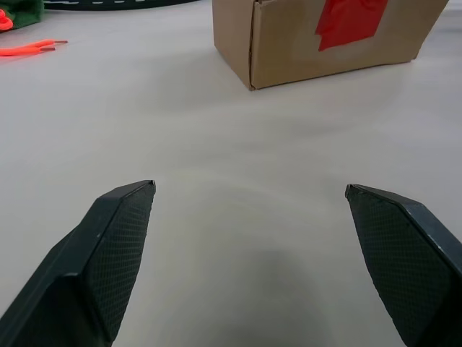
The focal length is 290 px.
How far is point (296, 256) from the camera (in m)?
0.11
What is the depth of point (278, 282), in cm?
10.4
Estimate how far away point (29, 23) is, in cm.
34.7
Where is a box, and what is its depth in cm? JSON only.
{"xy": [273, 41], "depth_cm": 19.4}
